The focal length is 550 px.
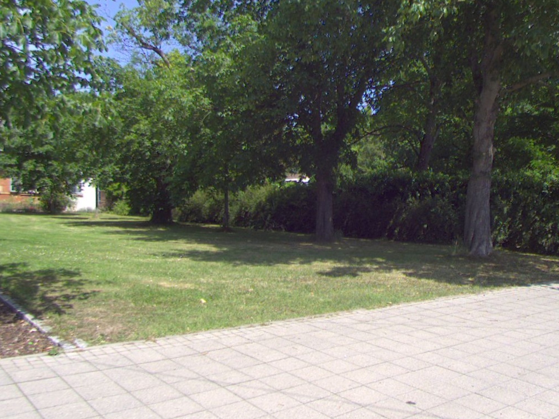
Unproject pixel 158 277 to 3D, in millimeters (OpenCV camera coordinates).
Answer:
(-1859, 1028, 8752)

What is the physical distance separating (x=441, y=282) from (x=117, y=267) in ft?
18.4

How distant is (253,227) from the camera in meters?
25.3

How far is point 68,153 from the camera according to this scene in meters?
33.2

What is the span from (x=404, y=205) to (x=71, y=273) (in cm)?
1339

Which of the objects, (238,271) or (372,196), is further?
(372,196)

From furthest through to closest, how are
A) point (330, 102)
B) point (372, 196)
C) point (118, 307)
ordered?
point (372, 196)
point (330, 102)
point (118, 307)

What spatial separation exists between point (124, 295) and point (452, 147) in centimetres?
3343

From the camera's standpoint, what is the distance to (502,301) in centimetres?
762

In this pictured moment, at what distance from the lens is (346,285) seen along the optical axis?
28.4 feet

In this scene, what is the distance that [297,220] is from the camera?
24.4m

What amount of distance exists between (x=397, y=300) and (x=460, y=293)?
1.23m

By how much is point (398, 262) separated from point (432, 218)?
7224 mm

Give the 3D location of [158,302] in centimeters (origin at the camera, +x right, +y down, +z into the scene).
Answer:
(-148, 111, 696)

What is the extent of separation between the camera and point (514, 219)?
16759mm

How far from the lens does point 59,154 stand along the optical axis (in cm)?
3329

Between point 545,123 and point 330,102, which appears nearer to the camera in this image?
point 330,102

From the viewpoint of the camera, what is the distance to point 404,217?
64.8 feet

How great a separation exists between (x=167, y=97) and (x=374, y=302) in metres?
10.2

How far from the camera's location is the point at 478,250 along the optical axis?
13.0 meters

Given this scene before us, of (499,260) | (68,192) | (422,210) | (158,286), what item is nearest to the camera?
(158,286)

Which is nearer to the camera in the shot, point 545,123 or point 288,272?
point 288,272

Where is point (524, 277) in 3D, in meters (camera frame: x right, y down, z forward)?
(4.55, 1.22, 9.91)
